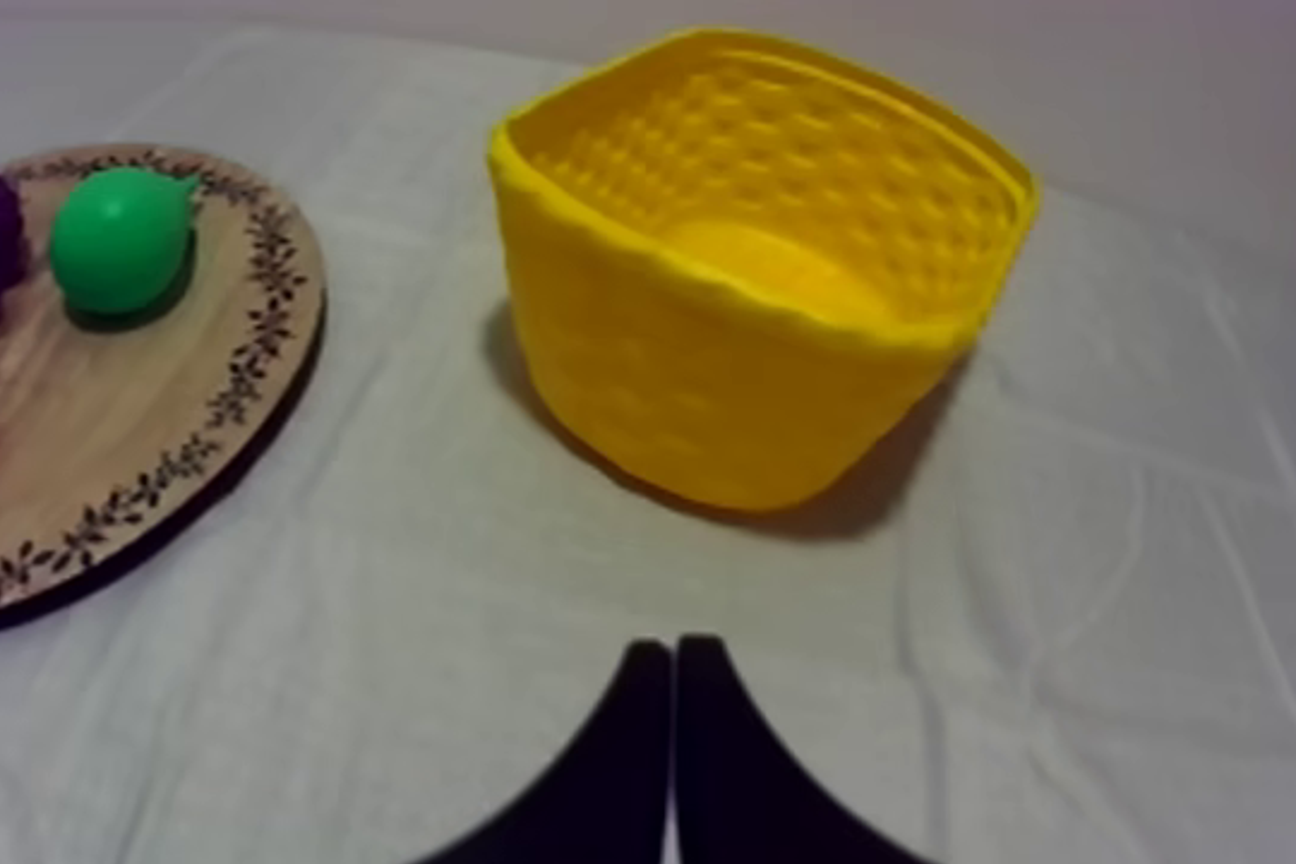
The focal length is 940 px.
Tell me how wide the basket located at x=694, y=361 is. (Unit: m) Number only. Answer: 0.167
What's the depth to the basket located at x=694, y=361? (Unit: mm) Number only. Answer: 290
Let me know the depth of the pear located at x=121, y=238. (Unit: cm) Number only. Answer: 31.5
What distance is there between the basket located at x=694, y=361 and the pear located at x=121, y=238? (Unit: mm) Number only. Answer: 241
